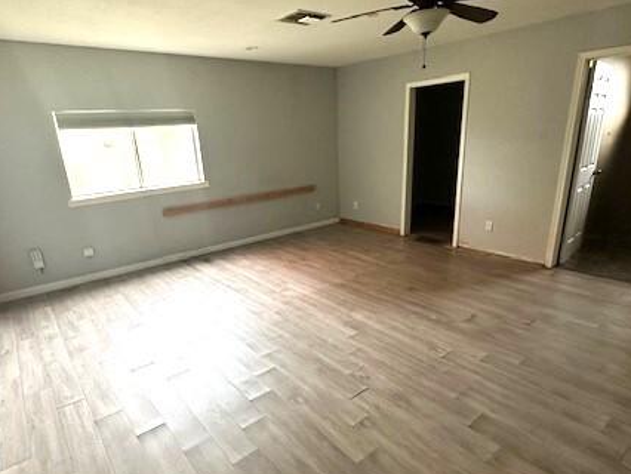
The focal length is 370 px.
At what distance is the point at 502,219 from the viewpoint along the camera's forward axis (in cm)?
440

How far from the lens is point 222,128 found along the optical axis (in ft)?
16.1

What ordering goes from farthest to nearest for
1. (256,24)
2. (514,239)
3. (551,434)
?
(514,239) > (256,24) > (551,434)

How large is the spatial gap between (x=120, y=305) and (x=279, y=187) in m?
2.88

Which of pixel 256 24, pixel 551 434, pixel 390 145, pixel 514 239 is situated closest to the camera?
pixel 551 434

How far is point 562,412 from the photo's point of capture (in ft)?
6.67

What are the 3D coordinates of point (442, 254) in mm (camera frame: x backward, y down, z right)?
(-4669, 231, 1573)

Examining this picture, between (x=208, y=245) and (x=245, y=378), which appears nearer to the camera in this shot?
(x=245, y=378)

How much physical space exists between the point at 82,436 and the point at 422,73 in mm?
5022

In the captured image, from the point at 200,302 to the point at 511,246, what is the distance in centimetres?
354

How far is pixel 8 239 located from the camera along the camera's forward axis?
3566 millimetres

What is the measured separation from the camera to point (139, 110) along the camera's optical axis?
4217 millimetres

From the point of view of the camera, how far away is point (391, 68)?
5.18 m

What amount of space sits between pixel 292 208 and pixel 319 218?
0.60 meters

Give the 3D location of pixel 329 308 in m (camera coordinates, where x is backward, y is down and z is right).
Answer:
(-3.33, 0.66, 0.12)

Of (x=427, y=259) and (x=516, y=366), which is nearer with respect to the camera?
(x=516, y=366)

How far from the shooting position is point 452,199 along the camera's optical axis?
713 cm

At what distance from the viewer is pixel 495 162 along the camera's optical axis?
172 inches

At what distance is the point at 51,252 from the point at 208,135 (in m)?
2.25

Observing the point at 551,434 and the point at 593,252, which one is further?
the point at 593,252

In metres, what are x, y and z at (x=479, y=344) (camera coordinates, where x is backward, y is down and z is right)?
(-2.70, 0.79, 1.19)

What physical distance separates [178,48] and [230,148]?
1.32m

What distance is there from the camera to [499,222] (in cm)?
444
